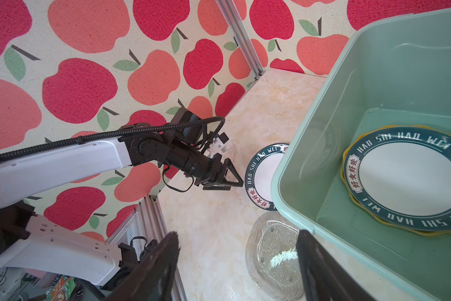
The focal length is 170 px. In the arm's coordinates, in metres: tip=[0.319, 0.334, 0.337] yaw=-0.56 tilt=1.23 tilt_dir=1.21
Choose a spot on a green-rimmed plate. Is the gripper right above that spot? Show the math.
Green-rimmed plate: at (410, 177)
Going straight down, the gripper lands at: (321, 278)
Gap right in the image ≈ 0.196 m
Gap up in the image ≈ 0.126 m
Image right, in the arm's axes = (cos(yaw), sin(yaw)) = (cos(-0.56), sin(-0.56)) = (0.847, -0.531)
Image up, in the arm's axes = (-sin(yaw), cos(yaw)) = (0.531, 0.847)
Move = gap right × image right + gap up × image up = 0.196 × (0.847, -0.531) + 0.126 × (0.531, 0.847) = (0.233, 0.003) m
Target = tip + move = (0.319, 0.334) + (0.233, 0.003) = (0.552, 0.337) m
Distance to move = √(0.233² + 0.003²) = 0.233 m
Lined up (within 0.02 m)? 0.233 ≥ 0.02, so no
